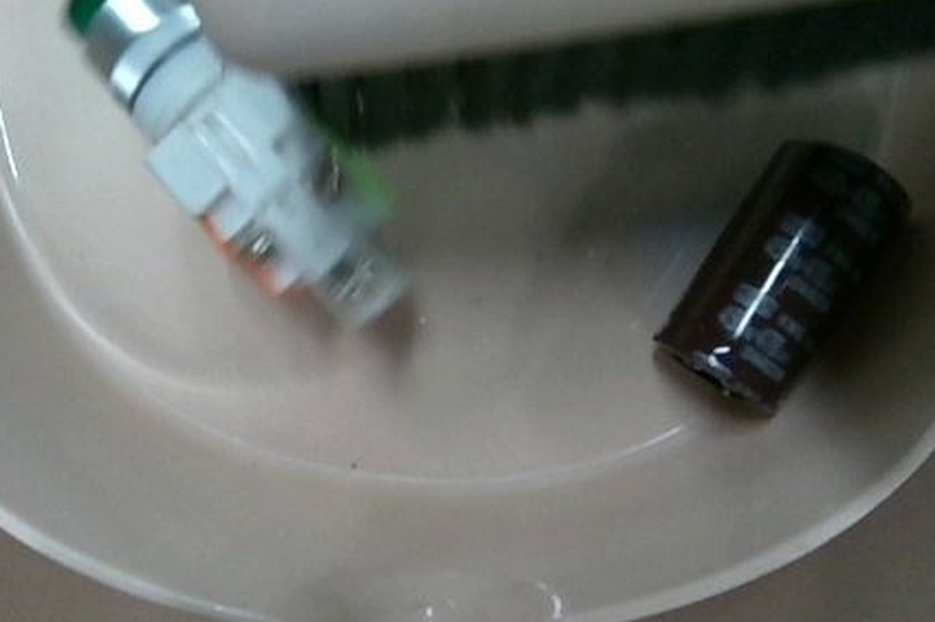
Is the x-value of the dark block near 782,275 larger than that of the dustpan in the image?

yes

If this photo were rotated 180 degrees, which would then sit nearer the bottom edge, the dustpan or the dark block near 782,275?

the dark block

Using top-left origin pixel coordinates, which of the dustpan or the dark block near 782,275 has the minimum vertical coordinate?

the dark block

Taking horizontal pixel position as a number rising toward the right, does the dustpan score higher than the dark block near 782,275?

no

